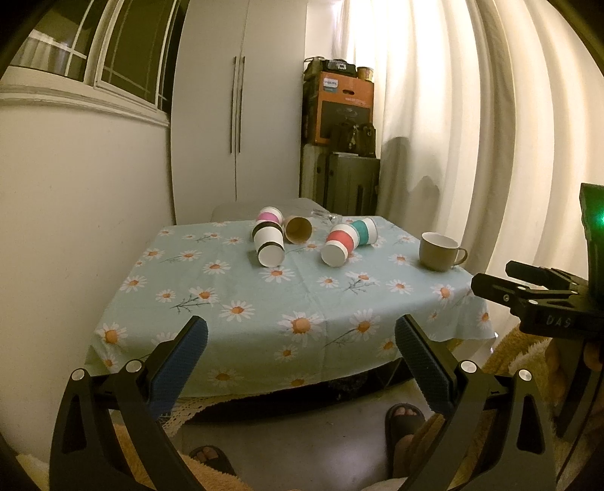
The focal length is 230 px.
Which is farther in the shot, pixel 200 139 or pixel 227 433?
pixel 200 139

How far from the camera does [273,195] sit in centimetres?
180.2

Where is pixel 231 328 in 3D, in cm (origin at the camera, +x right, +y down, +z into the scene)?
(-10.4, 10.8, 31.4)

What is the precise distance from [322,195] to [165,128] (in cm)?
126.9

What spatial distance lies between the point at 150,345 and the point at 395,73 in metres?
1.659

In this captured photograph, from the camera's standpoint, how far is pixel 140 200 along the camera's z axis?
3.380 ft

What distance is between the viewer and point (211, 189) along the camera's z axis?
164.3cm

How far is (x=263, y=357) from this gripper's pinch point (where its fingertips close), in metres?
0.237

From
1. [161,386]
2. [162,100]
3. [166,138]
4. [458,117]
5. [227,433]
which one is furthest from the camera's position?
[166,138]

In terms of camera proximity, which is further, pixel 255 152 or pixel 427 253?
pixel 255 152

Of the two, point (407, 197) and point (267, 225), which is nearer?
point (267, 225)

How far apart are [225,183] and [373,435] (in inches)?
68.97

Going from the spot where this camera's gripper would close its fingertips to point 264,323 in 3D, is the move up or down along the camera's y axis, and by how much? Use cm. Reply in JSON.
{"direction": "down", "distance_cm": 6.8}

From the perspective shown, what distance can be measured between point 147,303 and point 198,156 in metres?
1.509

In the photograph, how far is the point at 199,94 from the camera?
1.299m

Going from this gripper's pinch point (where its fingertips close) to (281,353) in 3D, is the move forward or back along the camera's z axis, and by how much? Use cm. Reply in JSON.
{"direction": "forward", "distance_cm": 20.0}

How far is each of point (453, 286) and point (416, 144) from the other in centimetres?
97.0

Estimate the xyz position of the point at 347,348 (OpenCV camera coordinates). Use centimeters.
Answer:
(7.4, 16.0, 36.5)

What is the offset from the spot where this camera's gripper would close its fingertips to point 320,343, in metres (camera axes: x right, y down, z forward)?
(0.027, 0.106, 0.214)

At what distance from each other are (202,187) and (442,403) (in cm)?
184.5

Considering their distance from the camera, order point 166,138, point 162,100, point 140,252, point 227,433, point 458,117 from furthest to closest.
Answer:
point 166,138 > point 162,100 > point 140,252 > point 458,117 > point 227,433

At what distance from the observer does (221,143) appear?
151.9 cm

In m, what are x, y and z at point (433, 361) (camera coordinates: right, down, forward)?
(0.050, 0.041, 0.072)

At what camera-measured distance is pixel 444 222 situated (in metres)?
1.022

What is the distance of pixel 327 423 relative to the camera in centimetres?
52.4

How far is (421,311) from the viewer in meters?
0.391

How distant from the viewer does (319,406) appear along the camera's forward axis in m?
0.535
